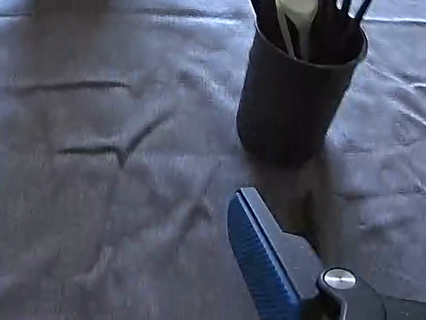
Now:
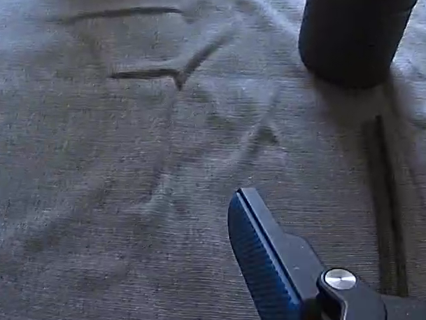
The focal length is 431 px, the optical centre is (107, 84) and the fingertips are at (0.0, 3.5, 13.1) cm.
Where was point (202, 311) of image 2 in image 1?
out of view
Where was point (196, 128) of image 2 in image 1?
[136, 204]
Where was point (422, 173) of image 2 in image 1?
[348, 244]
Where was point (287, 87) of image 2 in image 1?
[224, 164]
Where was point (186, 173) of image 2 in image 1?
[126, 246]
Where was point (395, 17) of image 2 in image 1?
[326, 104]
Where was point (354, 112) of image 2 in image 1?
[285, 188]
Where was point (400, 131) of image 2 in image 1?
[329, 204]
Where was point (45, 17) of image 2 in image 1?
[0, 86]
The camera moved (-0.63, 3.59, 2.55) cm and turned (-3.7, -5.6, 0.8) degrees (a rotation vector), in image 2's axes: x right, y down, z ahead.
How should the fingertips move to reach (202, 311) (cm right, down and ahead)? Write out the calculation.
Same point in image 1: out of view, so can't triangulate
Depth ≈ 19.1 cm
Right of the camera ≈ 4.7 cm
Down from the camera ≈ 11.4 cm
Offset = (right, down, depth) - fingertips = (4.7, 11.4, 19.1) - (0.0, 3.5, 13.1) = (4.7, 7.9, 6.0) cm
Between the fingers? no
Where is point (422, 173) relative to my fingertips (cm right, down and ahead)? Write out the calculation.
Same point in image 1: (348, 244)
Lens distortion: too large to triangulate
Depth ≈ 21.7 cm
Right of the camera ≈ 20.1 cm
Down from the camera ≈ 5.6 cm
Offset = (right, down, depth) - fingertips = (20.1, 5.6, 21.7) - (0.0, 3.5, 13.1) = (20.1, 2.1, 8.6) cm
Between the fingers? no
